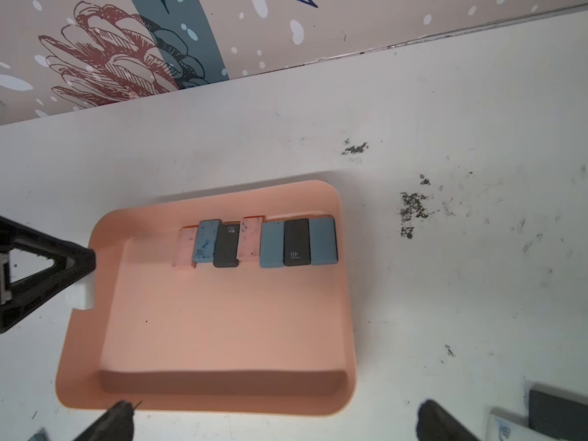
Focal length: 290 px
1. Should someone who says the black eraser at (x=571, y=421) appears right of the gripper in the wrist camera view be corrected?
no
2. If this photo were flipped horizontally, which side of the black eraser at (x=571, y=421) would the pink eraser at (x=250, y=224) appear on, left or right?
right
3. After a quarter turn clockwise of the image, which of the black eraser at (x=571, y=421) or the pink eraser at (x=250, y=224) lies closer to the right edge?
the pink eraser
4. Suppose a cable pulls the black eraser at (x=571, y=421) and the pink eraser at (x=250, y=224) toward the lens at the same speed. Does the black eraser at (x=571, y=421) arrive first?
yes
5. Using a depth slice that isolates whichever of the black eraser at (x=571, y=421) and the pink eraser at (x=250, y=224) is nearer, would the slice exclude the pink eraser at (x=250, y=224)?
yes
